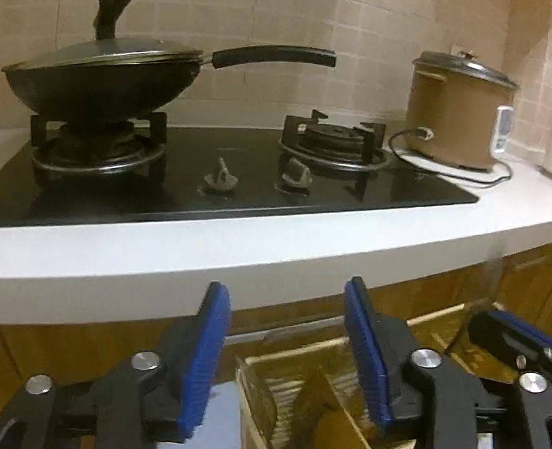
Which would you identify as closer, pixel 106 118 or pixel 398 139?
pixel 106 118

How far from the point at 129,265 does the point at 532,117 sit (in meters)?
1.30

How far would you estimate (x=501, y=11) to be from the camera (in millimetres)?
962

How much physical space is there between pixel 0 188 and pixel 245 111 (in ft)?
1.94

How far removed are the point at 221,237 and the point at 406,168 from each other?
0.42 meters

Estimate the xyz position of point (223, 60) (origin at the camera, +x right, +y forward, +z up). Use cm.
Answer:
(-7.3, 46.4, 22.3)

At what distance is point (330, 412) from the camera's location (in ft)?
0.58

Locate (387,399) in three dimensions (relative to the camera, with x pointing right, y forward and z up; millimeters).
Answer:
(23, 69, -37)

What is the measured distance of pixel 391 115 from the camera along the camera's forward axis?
990mm

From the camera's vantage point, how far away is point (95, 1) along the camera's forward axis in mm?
601

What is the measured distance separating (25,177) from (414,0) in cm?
102.6

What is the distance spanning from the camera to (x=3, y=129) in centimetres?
62.3

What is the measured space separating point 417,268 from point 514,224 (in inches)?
8.31

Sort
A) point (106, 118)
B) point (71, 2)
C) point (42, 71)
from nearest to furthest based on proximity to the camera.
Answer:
point (42, 71)
point (106, 118)
point (71, 2)

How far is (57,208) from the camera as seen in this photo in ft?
1.11

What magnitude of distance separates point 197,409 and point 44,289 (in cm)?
24.1

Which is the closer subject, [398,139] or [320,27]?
[320,27]

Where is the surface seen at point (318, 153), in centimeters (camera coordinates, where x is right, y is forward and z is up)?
(7.2, 60.7, 11.8)

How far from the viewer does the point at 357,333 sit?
0.307ft

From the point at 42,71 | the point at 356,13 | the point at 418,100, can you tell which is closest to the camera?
the point at 42,71

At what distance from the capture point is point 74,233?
1.006 feet

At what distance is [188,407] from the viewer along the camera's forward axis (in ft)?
0.23

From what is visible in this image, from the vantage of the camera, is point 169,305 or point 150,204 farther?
point 150,204
